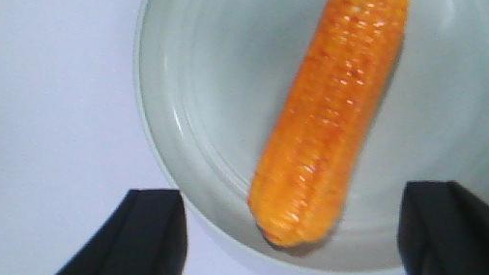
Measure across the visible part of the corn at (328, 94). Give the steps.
Real size ≈ 3.6 cm
Edge pixels: (293, 82), (374, 111)
Size in pixels = √((374 − 293)² + (111 − 82)²) = 86 px
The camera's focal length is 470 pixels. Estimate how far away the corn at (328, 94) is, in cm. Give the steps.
Depth = focal length × real size ÷ size in pixels = 470 × 3.6 ÷ 86 = 19.7 cm
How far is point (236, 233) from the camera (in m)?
0.221
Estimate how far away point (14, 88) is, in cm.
27.9
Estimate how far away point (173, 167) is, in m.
0.229
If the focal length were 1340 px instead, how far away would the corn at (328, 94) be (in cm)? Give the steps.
Depth = focal length × real size ÷ size in pixels = 1340 × 3.6 ÷ 86 = 56.1 cm
